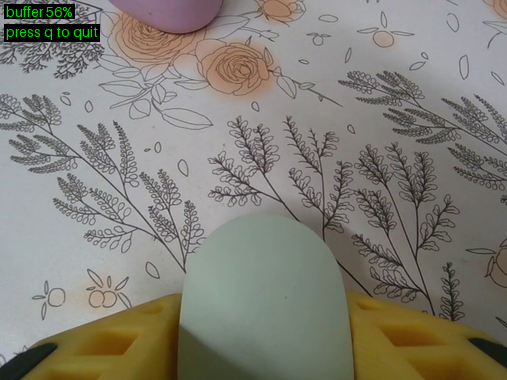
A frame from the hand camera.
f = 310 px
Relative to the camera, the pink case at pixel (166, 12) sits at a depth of 12 centimeters.
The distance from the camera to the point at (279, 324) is 7 centimeters.
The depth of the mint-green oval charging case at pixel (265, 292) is 7 centimeters.
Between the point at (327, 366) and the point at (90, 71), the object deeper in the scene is the point at (90, 71).
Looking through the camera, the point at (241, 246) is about 8 centimeters away.
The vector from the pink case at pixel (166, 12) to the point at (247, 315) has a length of 11 centimeters.
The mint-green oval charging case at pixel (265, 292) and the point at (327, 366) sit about 2 centimeters from each other.
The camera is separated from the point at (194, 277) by 8 centimeters.
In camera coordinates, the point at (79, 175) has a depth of 11 centimeters.
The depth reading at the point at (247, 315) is 7 centimeters.
